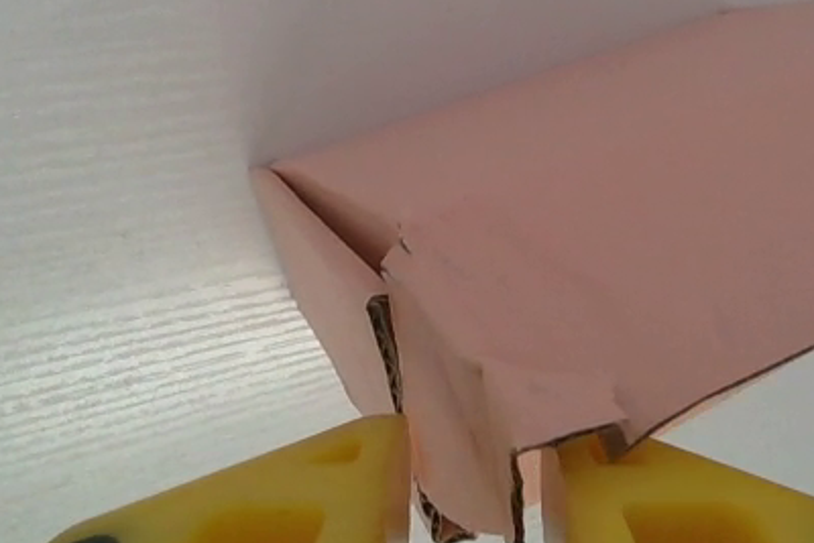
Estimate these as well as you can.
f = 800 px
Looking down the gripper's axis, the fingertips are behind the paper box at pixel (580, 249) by 0.9cm.
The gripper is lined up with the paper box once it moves 1.3cm to the right and 2.3cm up.
